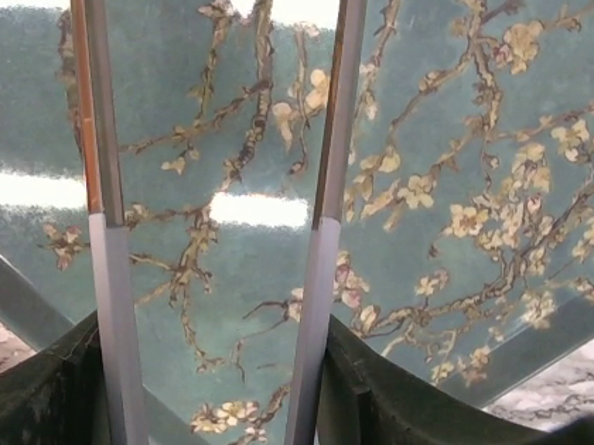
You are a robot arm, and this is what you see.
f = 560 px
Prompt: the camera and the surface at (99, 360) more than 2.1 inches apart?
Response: Yes

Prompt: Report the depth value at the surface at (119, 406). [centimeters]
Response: Roughly 10.4 centimeters

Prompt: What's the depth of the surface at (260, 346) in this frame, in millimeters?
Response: Roughly 247 millimeters

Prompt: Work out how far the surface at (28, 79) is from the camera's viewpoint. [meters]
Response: Roughly 0.186 meters

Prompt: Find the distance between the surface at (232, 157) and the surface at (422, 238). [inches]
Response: Roughly 3.5 inches

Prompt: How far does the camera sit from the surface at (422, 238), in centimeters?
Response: Roughly 24.1 centimeters

